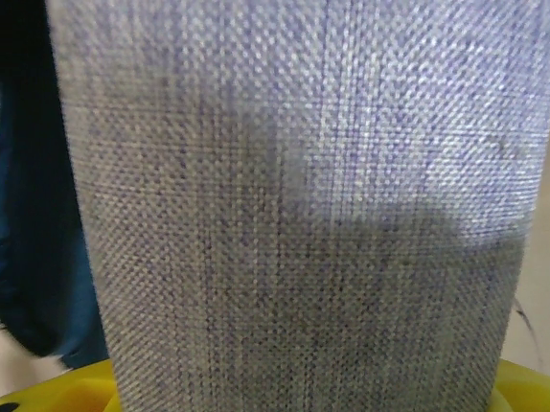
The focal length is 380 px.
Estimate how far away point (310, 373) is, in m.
0.06
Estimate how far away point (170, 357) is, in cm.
5.5
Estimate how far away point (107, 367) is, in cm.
7.7
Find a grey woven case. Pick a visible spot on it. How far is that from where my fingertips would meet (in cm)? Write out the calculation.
Where the fingertips would meet: at (307, 364), depth ~ 9.4 cm
Grey woven case: at (304, 211), depth ~ 5.1 cm
Forward = object depth - fingertip depth = 5.1 - 9.4 = -4.3 cm
Right of the fingertips ~ -0.1 cm
Down from the fingertips ~ -3.6 cm
Total distance = sqrt(forward**2 + right**2 + down**2) = sqrt((-4.3)**2 + (-0.1)**2 + (-3.6)**2) = 5.6 cm
